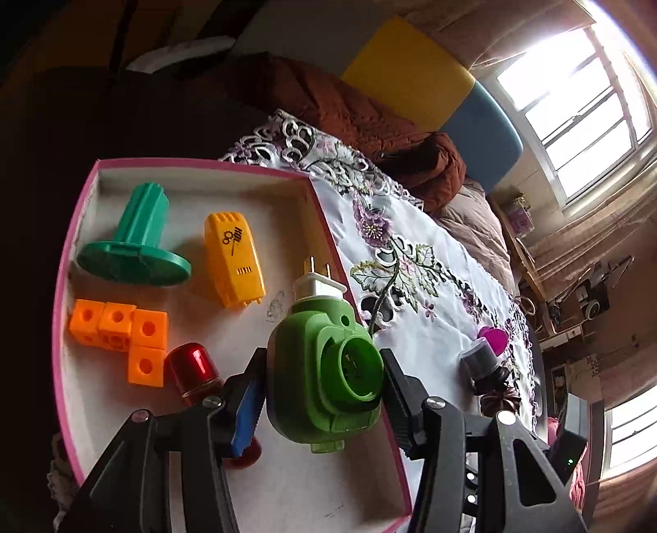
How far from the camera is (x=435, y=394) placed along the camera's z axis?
0.754 feet

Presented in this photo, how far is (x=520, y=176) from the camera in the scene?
992mm

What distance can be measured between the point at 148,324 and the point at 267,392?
7.3 cm

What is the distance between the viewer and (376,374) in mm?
98

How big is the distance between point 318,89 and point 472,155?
630 millimetres

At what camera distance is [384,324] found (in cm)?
22.6

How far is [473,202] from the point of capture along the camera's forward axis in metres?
0.65

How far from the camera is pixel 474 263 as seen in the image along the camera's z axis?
0.45 m

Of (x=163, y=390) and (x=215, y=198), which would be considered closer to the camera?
(x=163, y=390)

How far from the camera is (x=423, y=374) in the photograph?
0.23 metres

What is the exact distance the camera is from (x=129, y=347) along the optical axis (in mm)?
98

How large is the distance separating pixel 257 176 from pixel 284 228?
51mm

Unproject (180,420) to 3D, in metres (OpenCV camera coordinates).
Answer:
(-0.049, 0.046, 0.069)

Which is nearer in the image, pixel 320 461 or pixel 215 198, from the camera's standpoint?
pixel 320 461

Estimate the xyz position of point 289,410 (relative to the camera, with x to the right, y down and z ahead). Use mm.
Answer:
(-12, 45, 84)

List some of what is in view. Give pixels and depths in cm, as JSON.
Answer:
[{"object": "teal stand", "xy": [136, 242], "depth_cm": 10.6}, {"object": "pink-rimmed tray", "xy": [205, 164], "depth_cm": 16.4}, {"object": "red cylinder", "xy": [193, 369], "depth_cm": 10.8}, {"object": "yellow case", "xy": [234, 258], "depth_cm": 14.1}]

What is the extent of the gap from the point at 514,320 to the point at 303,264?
1.934ft
